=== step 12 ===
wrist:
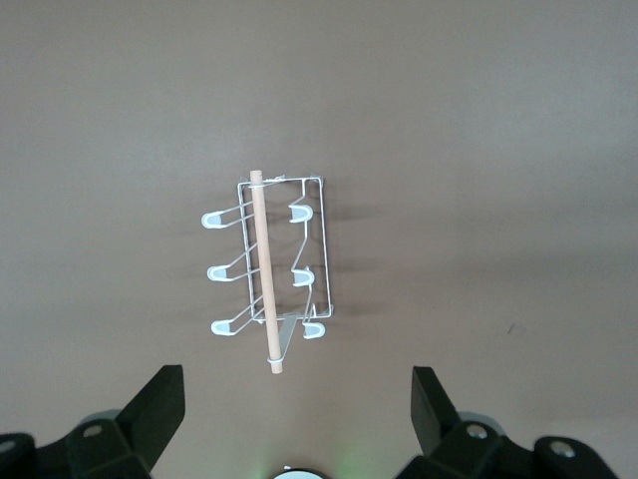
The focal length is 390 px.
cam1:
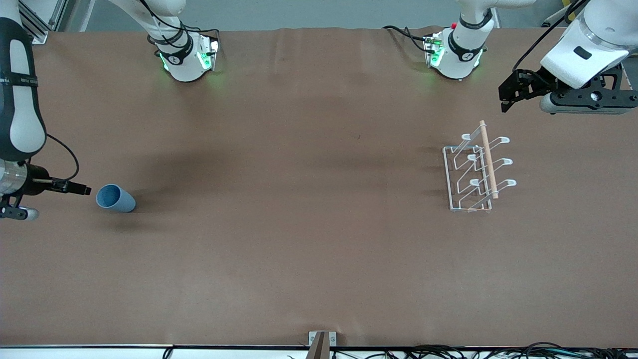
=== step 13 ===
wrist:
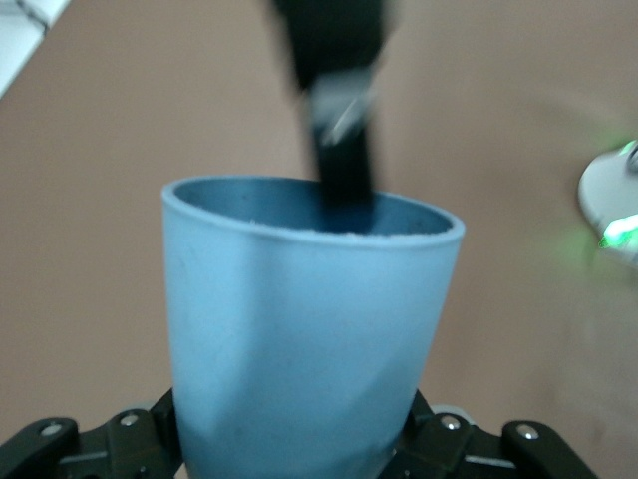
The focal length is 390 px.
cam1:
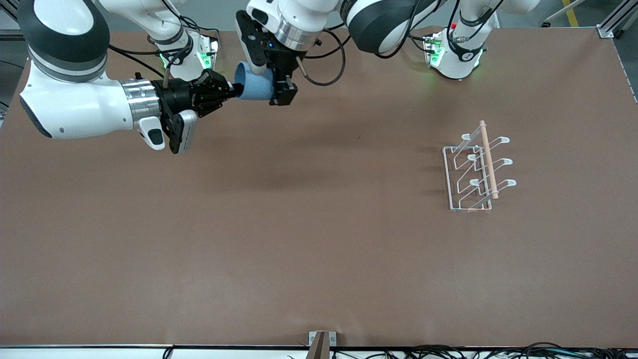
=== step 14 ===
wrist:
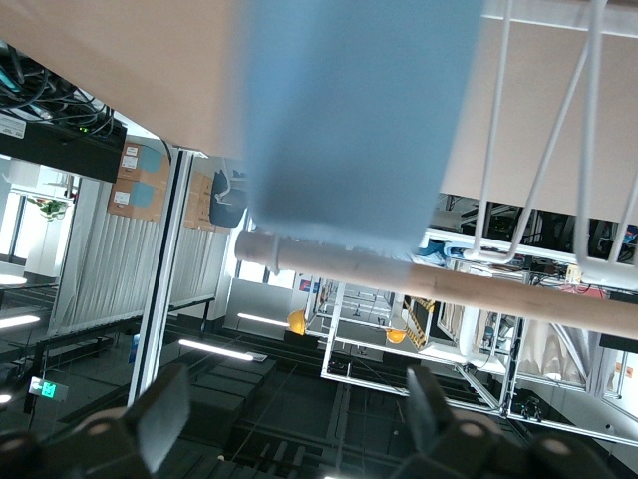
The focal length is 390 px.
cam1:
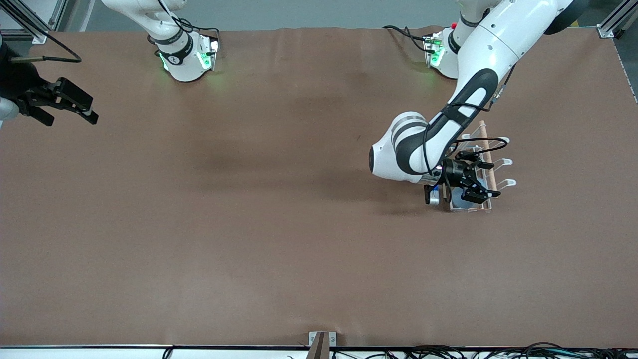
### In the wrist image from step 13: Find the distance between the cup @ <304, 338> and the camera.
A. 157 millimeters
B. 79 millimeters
B

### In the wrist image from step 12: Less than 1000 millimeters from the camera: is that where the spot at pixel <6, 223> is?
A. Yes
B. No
A

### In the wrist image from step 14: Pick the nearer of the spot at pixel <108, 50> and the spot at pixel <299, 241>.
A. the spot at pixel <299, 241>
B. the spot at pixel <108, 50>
A

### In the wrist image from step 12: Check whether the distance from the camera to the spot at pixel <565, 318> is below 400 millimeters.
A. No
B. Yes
A

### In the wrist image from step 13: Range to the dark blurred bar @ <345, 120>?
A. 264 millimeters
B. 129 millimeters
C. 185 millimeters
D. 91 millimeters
B

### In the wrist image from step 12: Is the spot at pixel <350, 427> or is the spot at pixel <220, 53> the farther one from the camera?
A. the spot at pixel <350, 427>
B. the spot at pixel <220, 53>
A

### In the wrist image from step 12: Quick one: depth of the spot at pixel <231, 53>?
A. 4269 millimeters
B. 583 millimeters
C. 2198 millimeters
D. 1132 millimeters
B

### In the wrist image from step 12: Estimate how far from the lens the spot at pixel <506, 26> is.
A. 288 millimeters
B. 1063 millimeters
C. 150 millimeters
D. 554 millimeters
D

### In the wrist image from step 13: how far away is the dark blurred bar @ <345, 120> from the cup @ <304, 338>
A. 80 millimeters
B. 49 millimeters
A

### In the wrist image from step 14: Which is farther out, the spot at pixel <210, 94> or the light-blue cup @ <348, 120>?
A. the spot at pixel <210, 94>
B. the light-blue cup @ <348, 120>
A

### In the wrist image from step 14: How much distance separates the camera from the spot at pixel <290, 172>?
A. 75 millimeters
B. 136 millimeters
B

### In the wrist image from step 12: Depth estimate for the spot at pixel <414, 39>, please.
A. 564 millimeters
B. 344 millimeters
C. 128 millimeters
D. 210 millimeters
A

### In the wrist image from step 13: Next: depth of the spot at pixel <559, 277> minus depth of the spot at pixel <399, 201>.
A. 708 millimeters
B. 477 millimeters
B

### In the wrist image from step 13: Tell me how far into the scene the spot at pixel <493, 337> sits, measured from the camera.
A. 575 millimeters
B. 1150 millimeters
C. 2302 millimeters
A

